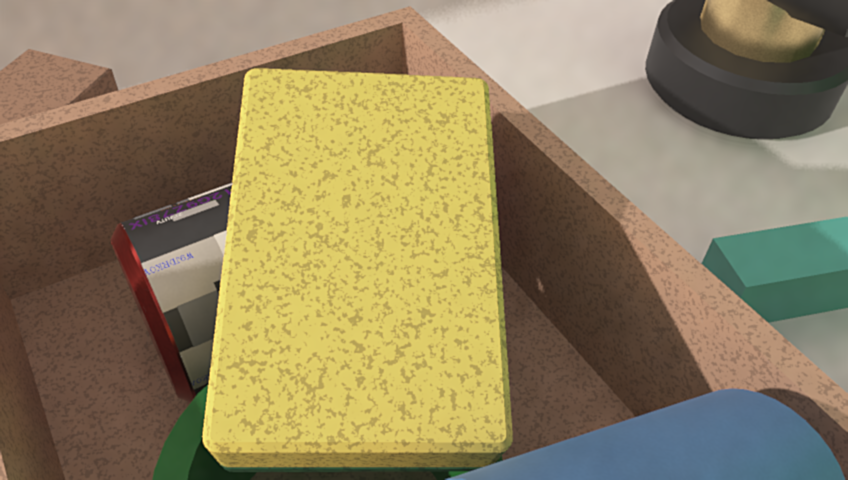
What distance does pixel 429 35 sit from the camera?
0.306 meters

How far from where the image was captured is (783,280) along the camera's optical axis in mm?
283

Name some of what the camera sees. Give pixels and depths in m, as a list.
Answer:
- sponge [360,279]: 0.193 m

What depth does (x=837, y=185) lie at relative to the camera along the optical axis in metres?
0.363

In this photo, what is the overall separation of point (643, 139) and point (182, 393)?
259mm

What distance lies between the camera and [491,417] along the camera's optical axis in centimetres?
18.0

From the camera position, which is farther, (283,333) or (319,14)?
(319,14)

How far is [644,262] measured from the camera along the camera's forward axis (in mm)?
232

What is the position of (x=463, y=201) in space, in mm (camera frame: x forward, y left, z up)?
(207, -11, 11)

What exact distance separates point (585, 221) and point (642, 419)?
0.295 feet

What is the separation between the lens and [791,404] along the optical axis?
0.200m

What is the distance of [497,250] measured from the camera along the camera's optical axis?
0.663ft

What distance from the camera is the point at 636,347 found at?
0.253m

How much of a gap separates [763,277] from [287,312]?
0.623ft

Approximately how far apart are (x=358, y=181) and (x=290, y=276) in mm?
34

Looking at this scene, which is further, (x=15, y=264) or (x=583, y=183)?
(x=15, y=264)

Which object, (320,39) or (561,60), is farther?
(561,60)

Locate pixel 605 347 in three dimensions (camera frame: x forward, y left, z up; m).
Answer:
(0.270, -0.066, -0.039)
